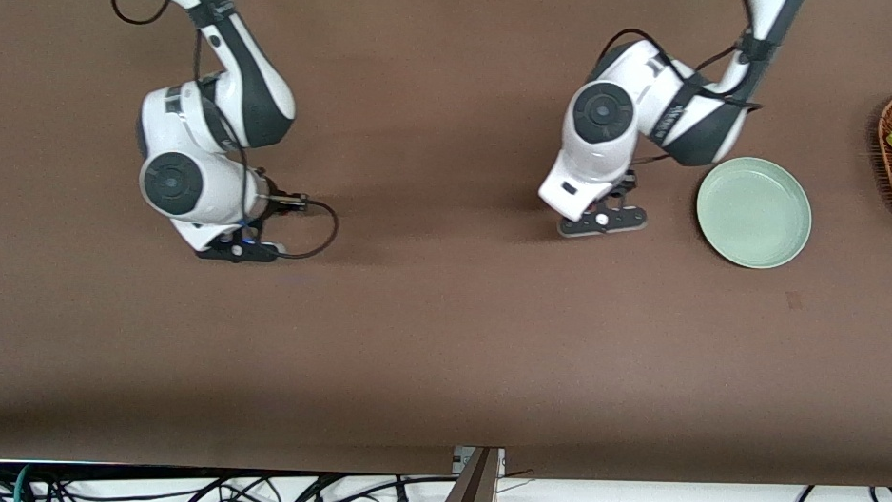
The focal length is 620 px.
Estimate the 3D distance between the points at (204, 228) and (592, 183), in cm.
52.0
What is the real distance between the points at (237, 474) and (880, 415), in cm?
101.5
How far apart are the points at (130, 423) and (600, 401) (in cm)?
74.4
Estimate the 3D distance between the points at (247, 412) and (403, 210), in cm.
40.6
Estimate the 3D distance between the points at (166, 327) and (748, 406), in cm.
95.6
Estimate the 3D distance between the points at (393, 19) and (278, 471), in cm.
81.9
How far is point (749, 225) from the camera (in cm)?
107.6
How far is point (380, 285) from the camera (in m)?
1.053
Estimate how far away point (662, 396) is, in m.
0.992
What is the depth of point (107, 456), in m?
0.966
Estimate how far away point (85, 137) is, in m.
1.137
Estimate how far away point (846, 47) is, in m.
1.194
